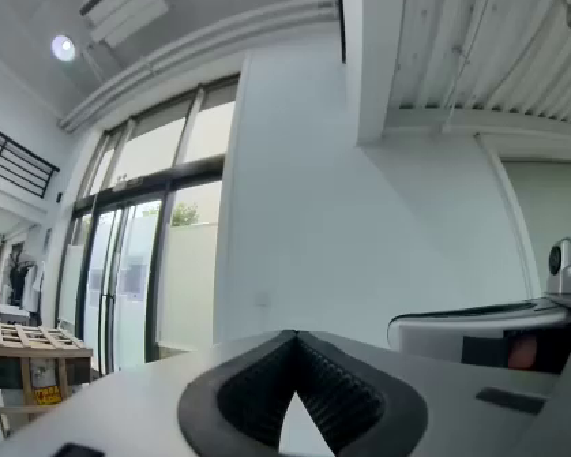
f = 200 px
Operator: How far off is the spot at x=109, y=242 from whoever took this picture?
A) 3 feet
B) 7 feet
C) 2 feet
D) 5 feet
Robot: B
Operator: Please tell me the depth of the spot at x=315, y=318 as seen from the camera.
A) 4 feet
B) 6 feet
Robot: A
Operator: Compute the depth difference, the spot at x=124, y=295 minus the spot at x=232, y=322.
A) 4 feet
B) 2 feet
C) 16 feet
D) 8 feet
Robot: B
Operator: Need the farther of the spot at x=222, y=47 and the spot at x=115, y=337 from the camera.
A) the spot at x=222, y=47
B) the spot at x=115, y=337
Robot: A
Operator: What's the straight distance from the spot at x=315, y=318 over to the spot at x=232, y=322?
A) 2 feet
B) 3 feet
C) 1 foot
Robot: A
